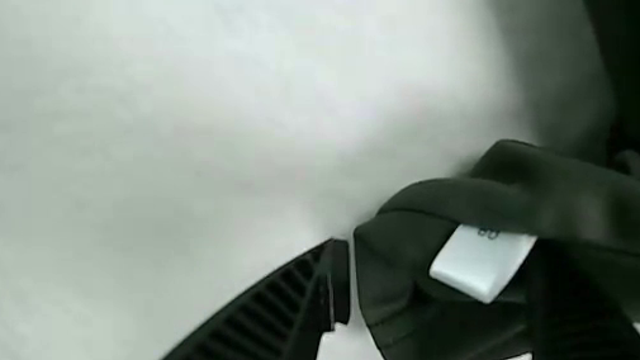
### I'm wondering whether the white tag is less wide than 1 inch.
yep

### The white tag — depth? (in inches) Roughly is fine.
5 inches

